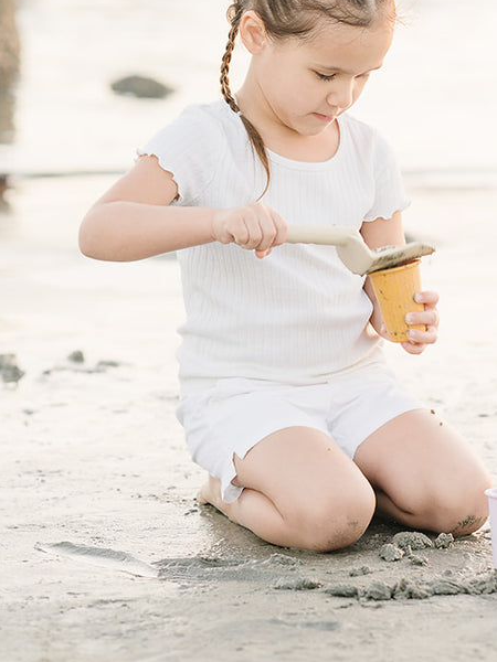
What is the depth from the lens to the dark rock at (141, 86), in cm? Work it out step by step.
Edge pixels: (111, 82), (172, 92)
Physical size across the view ~ 30.1 cm
Size in pixels = sqrt((172 - 111)**2 + (92 - 82)**2) = 62 px
Focal length ~ 1720 px
Distance = focal length * physical size / size in pixels = 1720 * 30.1 / 62 = 835.0 cm
